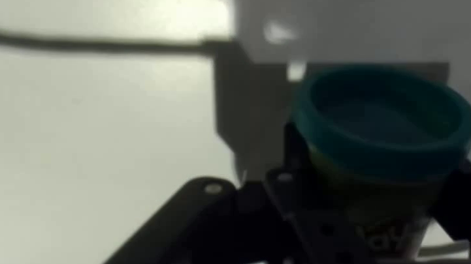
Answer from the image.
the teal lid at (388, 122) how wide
4.9cm
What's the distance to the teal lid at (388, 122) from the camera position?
14.8cm
